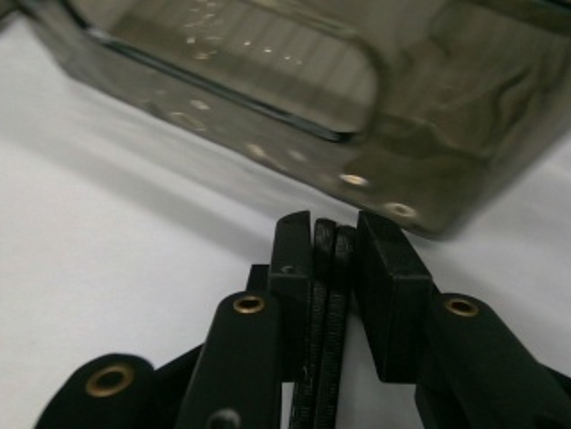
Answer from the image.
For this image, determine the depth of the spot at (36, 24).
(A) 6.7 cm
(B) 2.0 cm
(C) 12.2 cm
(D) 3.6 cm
(C)
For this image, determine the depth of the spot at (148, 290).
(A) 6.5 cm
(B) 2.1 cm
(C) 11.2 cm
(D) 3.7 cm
(C)
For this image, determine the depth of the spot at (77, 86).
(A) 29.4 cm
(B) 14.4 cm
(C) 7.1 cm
(B)
